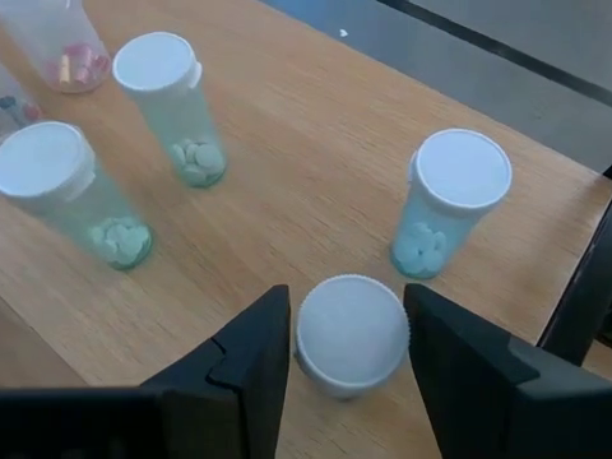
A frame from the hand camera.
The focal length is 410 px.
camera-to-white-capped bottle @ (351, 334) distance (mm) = 92
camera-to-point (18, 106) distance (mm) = 187
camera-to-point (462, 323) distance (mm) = 80
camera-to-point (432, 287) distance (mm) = 161
